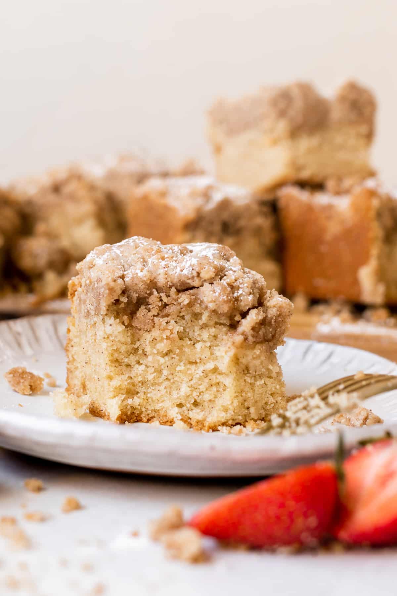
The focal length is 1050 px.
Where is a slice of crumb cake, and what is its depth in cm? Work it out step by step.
Position in the image: (173, 336)
Edge pixels: (69, 322), (275, 353)
Span in the image = sqrt((275 - 69)**2 + (353 - 322)**2) = 208 px
True span ~ 6.5 cm
Distance = focal length * true span / span in the image = 1050 * 6.5 / 208 = 32.8 cm
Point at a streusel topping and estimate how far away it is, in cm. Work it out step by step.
Position in the image: (180, 284)
Edge pixels: (78, 266), (290, 306)
Span in the image = sqrt((290 - 78)**2 + (306 - 266)**2) = 216 px
True span ~ 6.7 cm
Distance = focal length * true span / span in the image = 1050 * 6.7 / 216 = 32.6 cm
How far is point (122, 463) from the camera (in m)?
0.273
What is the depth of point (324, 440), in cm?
26.8
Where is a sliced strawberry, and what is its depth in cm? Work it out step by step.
Position in the image: (275, 509)
Edge pixels: (190, 525), (337, 495)
Span in the image = sqrt((337 - 190)**2 + (525 - 495)**2) = 150 px
True span ~ 3.5 cm
Distance = focal length * true span / span in the image = 1050 * 3.5 / 150 = 24.5 cm
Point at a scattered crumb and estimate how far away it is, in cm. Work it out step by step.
Position in the image: (358, 418)
Edge pixels: (333, 419), (381, 418)
Span in the image = sqrt((381 - 333)**2 + (419 - 418)**2) = 48 px
True span ~ 1.4 cm
Distance = focal length * true span / span in the image = 1050 * 1.4 / 48 = 30.6 cm
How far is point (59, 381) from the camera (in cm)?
36.6
